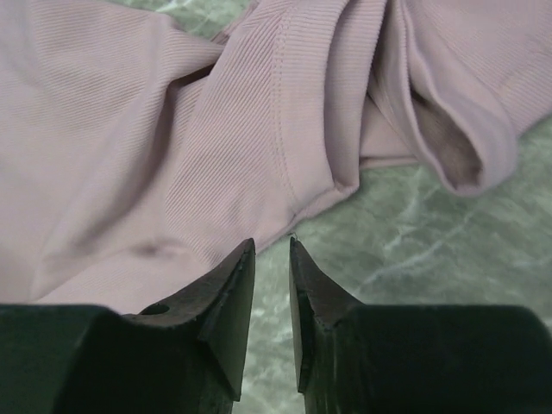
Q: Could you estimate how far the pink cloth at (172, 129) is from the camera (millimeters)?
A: 202 mm
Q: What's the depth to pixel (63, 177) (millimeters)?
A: 229 mm
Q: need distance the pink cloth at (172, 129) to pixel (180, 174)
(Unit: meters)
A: 0.039 m
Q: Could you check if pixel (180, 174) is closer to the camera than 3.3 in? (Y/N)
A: N
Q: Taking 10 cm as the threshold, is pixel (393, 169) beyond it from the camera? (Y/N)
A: Y
